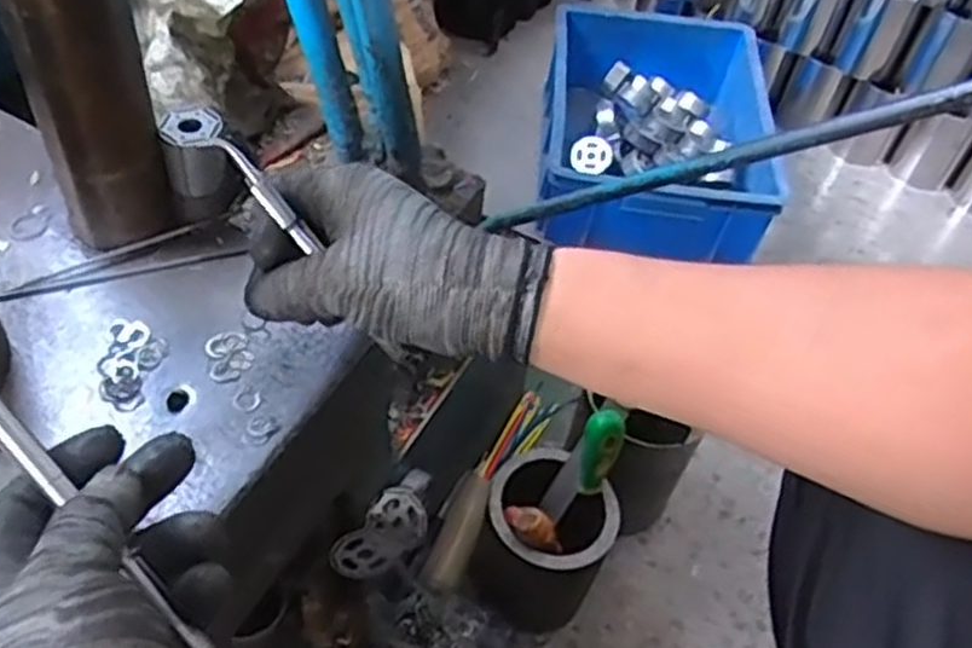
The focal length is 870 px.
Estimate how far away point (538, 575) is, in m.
0.760
